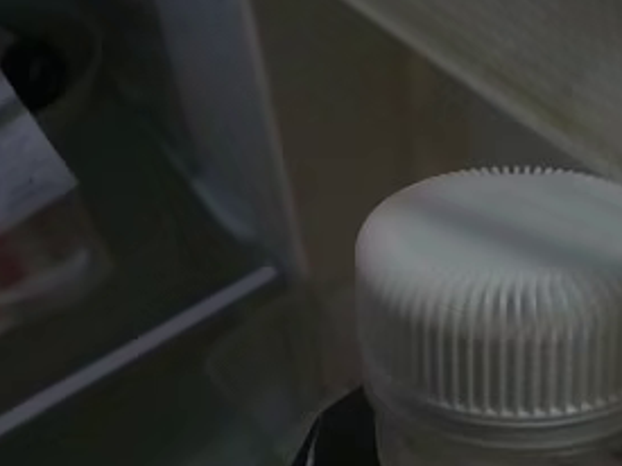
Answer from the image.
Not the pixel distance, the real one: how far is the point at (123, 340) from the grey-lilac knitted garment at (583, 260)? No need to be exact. not found
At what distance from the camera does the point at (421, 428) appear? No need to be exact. about 7 cm
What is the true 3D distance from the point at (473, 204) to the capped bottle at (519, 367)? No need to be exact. about 2 cm
